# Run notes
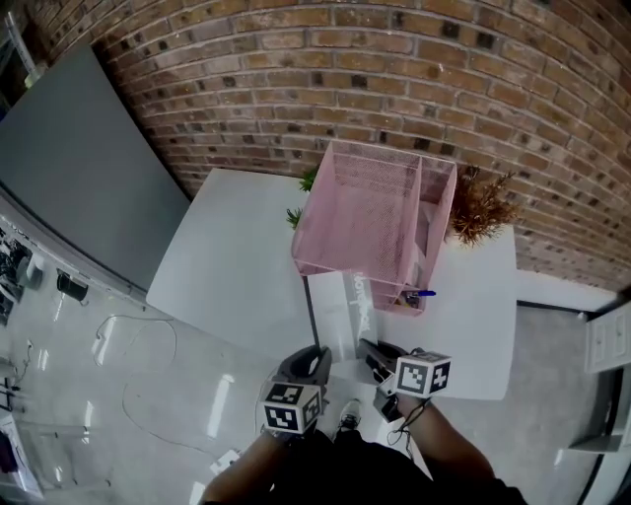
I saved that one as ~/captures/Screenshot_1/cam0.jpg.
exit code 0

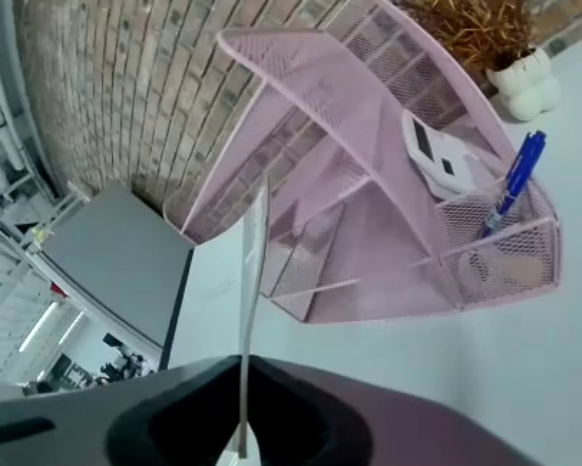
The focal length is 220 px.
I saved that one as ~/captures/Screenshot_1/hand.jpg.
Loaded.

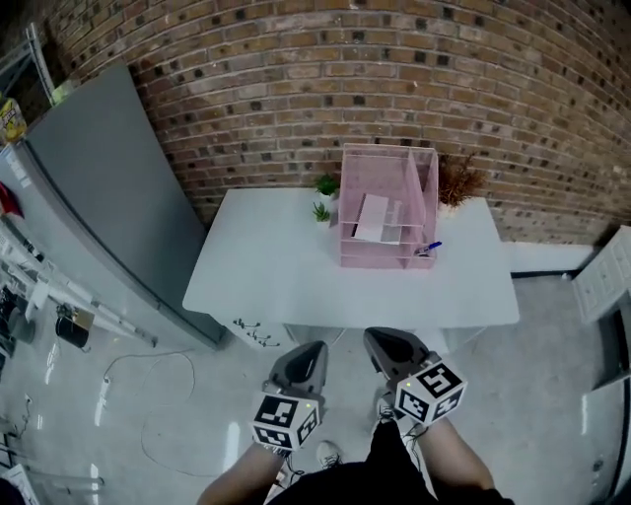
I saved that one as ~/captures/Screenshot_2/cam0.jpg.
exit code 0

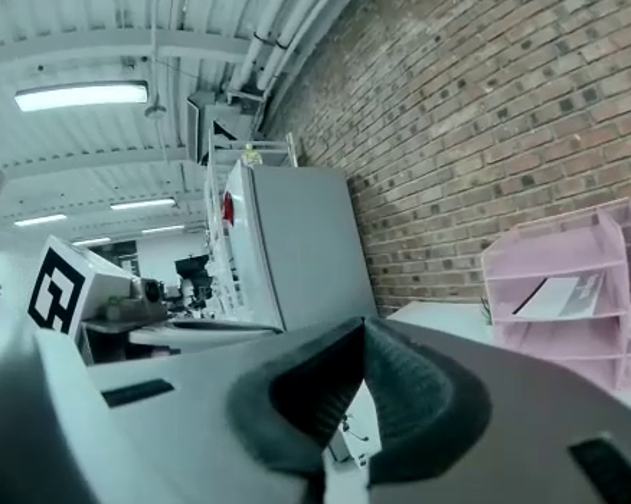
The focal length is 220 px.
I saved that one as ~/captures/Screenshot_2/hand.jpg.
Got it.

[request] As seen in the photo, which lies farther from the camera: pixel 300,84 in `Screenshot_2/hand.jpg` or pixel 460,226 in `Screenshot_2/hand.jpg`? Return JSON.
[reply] {"answer": "pixel 300,84 in `Screenshot_2/hand.jpg`"}
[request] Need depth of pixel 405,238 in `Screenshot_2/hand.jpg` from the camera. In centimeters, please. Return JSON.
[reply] {"answer_cm": 91.6}
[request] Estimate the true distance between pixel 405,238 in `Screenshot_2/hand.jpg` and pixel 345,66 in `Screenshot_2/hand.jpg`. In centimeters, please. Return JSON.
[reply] {"answer_cm": 103.4}
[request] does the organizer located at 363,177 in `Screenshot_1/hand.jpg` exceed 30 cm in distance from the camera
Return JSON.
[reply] {"answer": false}
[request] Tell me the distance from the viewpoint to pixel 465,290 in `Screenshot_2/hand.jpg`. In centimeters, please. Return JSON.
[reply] {"answer_cm": 71.4}
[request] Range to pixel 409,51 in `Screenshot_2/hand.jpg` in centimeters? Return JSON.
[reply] {"answer_cm": 61.6}
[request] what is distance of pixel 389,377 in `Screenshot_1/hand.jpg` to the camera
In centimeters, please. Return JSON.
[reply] {"answer_cm": 18.9}
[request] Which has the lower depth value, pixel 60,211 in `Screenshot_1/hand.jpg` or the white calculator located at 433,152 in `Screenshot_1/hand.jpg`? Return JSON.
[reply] {"answer": "white calculator located at 433,152 in `Screenshot_1/hand.jpg`"}
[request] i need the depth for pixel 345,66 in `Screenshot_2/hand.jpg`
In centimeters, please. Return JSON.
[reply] {"answer_cm": 96.5}
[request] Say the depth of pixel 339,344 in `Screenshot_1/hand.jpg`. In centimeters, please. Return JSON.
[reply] {"answer_cm": 26.4}
